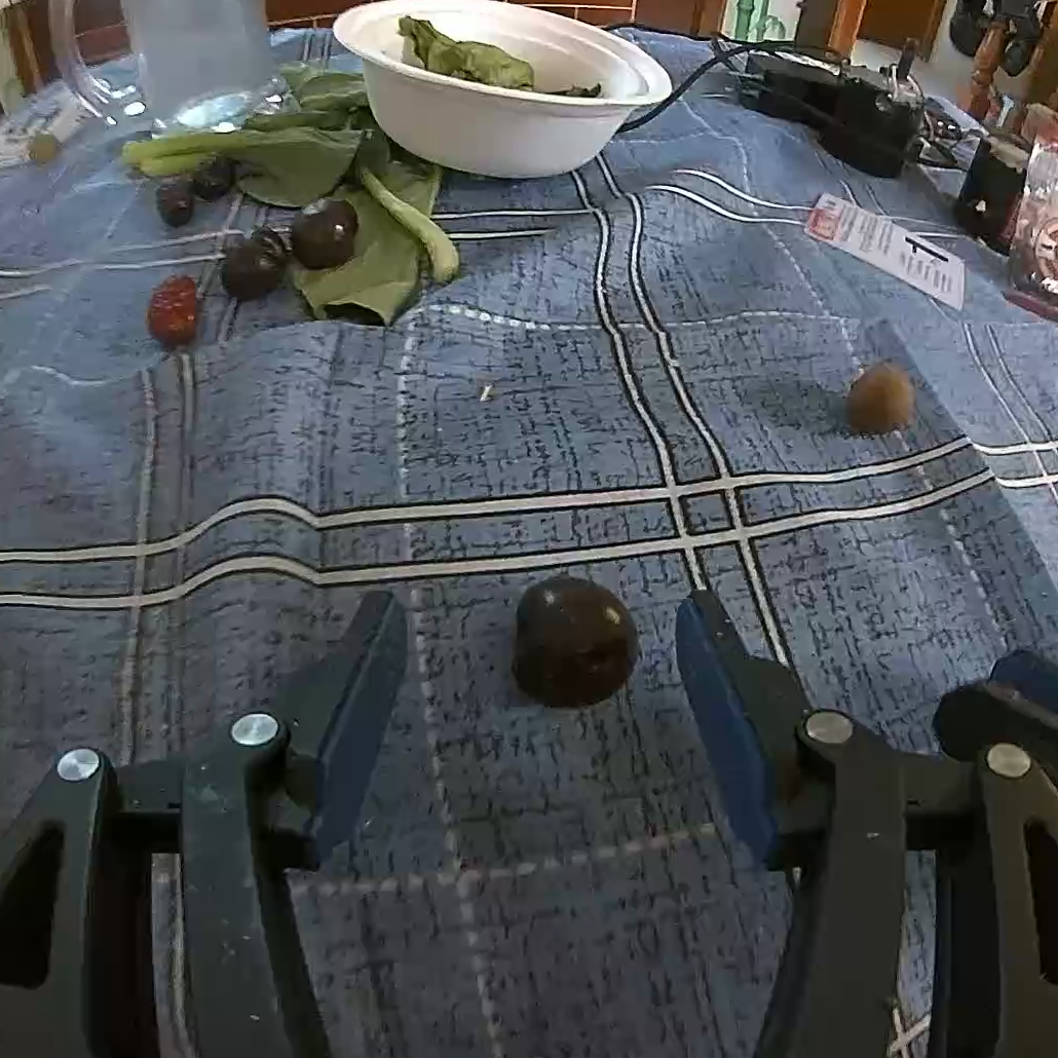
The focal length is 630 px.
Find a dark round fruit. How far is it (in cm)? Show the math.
Pixel: (574, 642)
Edges: (512, 643), (639, 643)
Size in the image = 639 - 512 = 127 px
Physical size ~ 2.7 cm
Depth = focal length * physical size / size in the image = 630 * 2.7 / 127 = 13.4 cm
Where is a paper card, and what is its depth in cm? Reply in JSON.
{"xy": [885, 248], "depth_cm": 26.1}
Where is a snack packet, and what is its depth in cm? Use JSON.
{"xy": [1055, 241], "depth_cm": 23.7}
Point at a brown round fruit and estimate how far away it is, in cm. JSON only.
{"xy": [879, 398], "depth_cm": 17.7}
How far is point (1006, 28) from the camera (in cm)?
186.0
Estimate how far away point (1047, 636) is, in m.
0.134
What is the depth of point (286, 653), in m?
0.123
